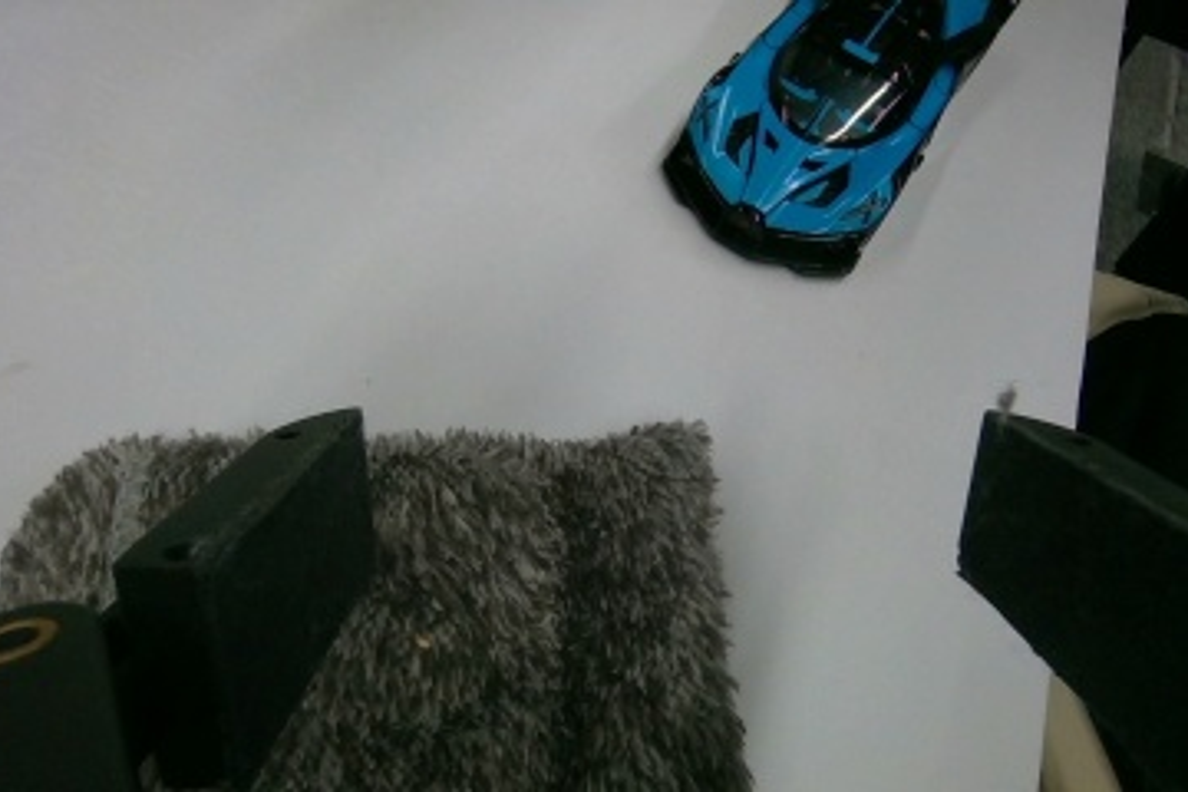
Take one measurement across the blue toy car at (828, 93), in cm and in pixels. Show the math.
Real span ≈ 6.4 cm
Opposite edges: (749, 44), (923, 151)
Span in pixels = √((923 − 749)² + (151 − 44)²) = 204 px
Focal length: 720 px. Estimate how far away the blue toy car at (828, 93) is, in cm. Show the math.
Distance = focal length × real span / span in pixels = 720 × 6.4 / 204 = 22.6 cm
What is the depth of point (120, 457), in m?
0.143
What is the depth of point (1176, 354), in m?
0.322
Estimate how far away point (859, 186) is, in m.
0.208
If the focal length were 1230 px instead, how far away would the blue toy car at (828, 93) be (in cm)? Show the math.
Distance = focal length × real span / span in pixels = 1230 × 6.4 / 204 = 38.6 cm
